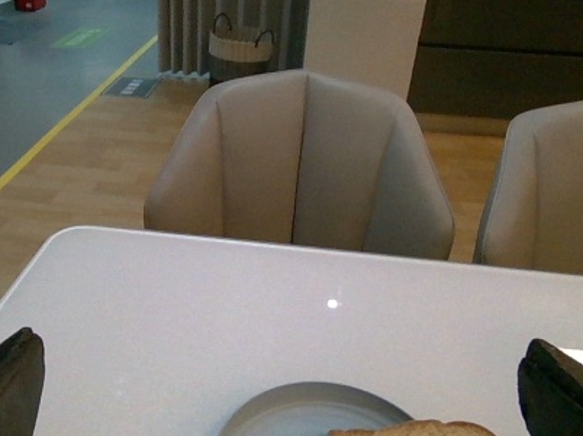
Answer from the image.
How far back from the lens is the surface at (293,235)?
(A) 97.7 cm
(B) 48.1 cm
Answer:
A
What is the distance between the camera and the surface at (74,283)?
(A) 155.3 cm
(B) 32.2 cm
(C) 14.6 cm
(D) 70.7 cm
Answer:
D
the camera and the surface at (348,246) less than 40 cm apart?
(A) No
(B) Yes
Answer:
A
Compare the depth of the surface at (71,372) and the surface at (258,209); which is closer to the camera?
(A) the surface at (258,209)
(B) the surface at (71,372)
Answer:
B
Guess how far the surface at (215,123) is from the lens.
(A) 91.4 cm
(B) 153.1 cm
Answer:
A
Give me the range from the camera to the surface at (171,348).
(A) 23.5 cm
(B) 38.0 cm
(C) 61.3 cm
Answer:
C
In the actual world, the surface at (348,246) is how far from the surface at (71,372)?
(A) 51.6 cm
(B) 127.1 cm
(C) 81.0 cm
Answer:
A
